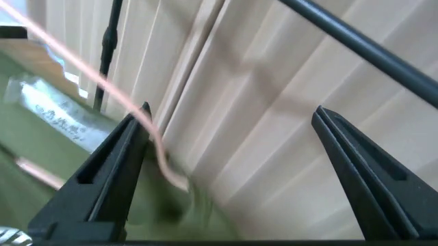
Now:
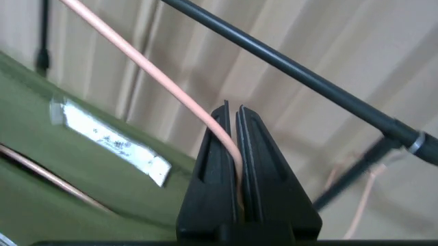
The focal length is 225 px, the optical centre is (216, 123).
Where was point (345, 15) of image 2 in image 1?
out of view
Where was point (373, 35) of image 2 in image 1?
out of view
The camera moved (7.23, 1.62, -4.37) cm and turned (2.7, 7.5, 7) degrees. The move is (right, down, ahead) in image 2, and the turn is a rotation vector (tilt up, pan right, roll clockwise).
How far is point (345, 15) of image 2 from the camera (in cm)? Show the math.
In image 1: out of view, so can't triangulate
Depth by eye ≈ 40.8 cm
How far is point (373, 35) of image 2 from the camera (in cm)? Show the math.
In image 1: out of view, so can't triangulate
Depth by eye ≈ 40.6 cm
